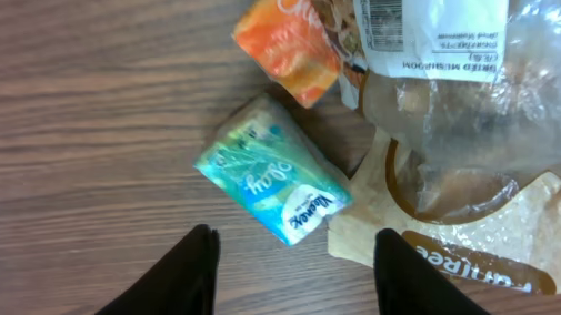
The teal packet measures 5 centimeters across.
Along the camera's viewing axis, the white label located at (430,8) is 12 centimeters out.
In real life, the teal packet is about 8 centimeters long.
From the viewpoint of this photo, the teal packet is 18 centimeters away.
